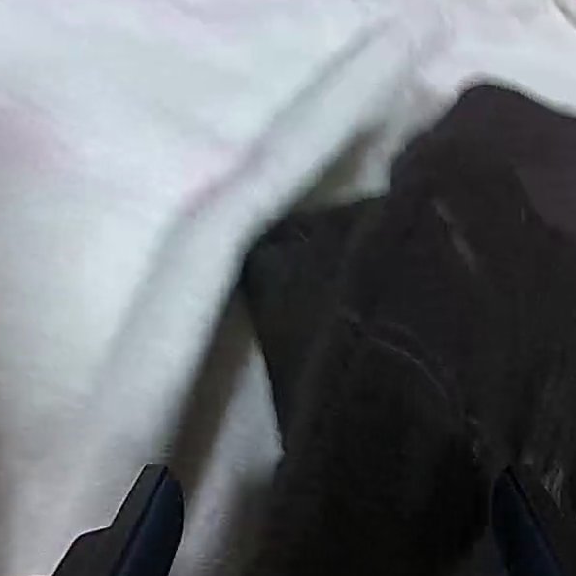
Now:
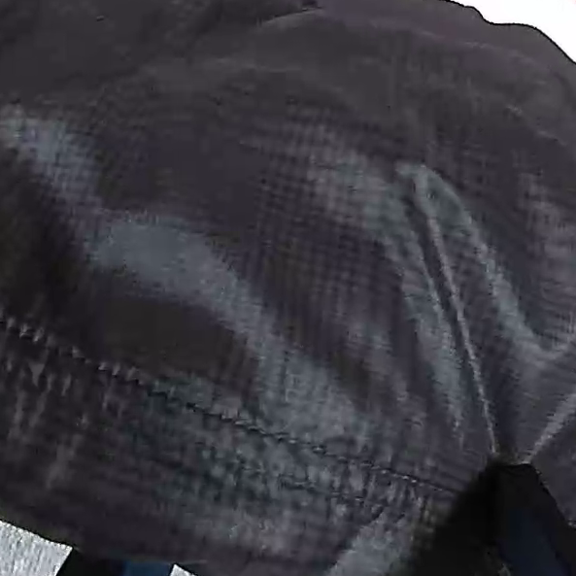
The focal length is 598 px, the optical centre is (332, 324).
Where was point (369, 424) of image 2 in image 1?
out of view
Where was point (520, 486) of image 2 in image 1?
on the gripper
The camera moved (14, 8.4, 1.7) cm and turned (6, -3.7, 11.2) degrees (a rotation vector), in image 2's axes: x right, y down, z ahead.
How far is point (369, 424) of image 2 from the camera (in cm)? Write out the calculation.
In image 1: out of view, so can't triangulate
Depth ≈ 9.7 cm
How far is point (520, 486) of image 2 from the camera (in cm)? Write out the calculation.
In image 1: it moves with the camera, so can't triangulate
Depth ≈ 10.1 cm
